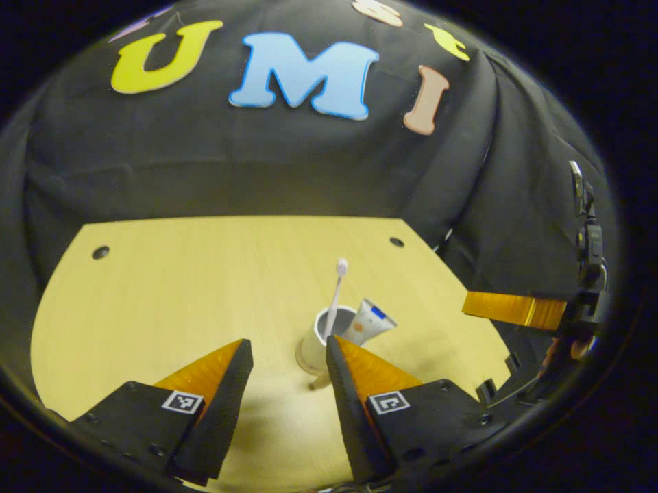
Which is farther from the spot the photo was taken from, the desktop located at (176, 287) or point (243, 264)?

point (243, 264)

